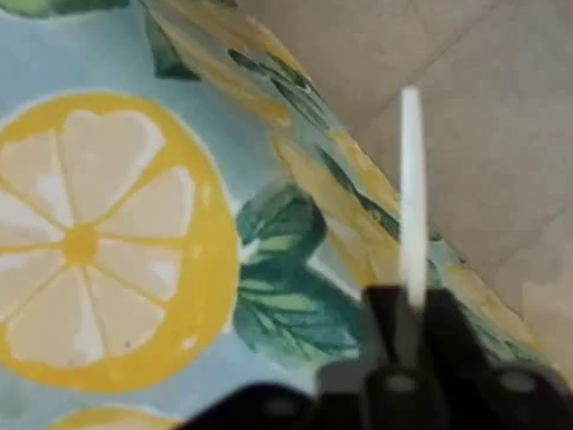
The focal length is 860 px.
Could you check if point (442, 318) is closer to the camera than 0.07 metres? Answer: no
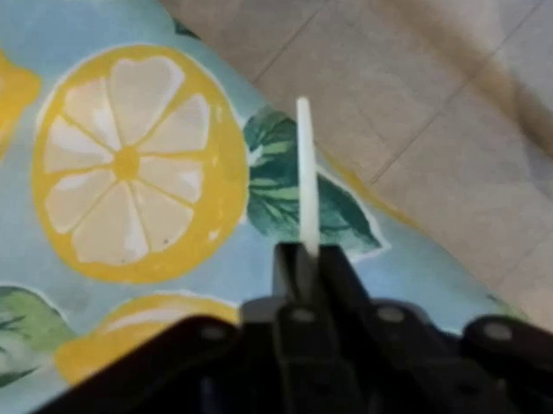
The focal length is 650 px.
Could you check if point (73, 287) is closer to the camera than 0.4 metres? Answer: yes
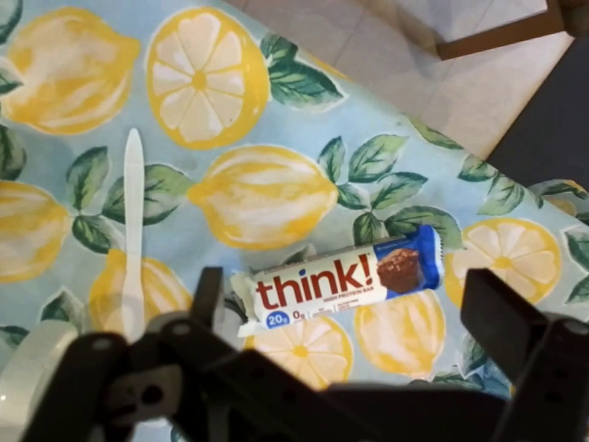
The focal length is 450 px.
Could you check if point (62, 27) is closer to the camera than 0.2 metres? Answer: no
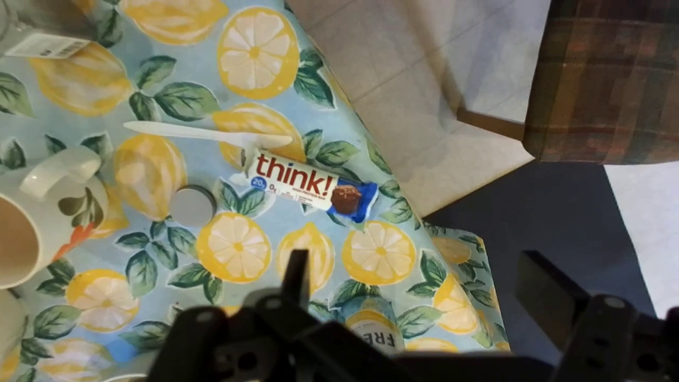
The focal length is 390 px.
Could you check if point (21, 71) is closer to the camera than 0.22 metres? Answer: no
